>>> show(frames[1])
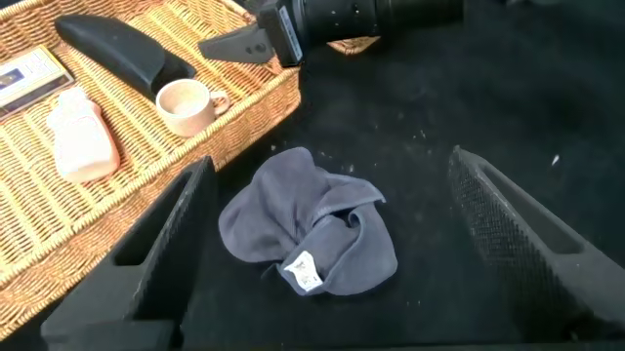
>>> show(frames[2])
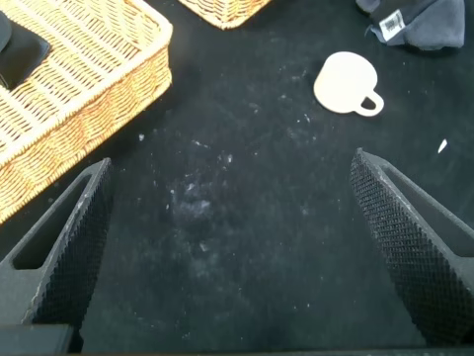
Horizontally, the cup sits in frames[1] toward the left.
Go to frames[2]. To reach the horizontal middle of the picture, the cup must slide left.
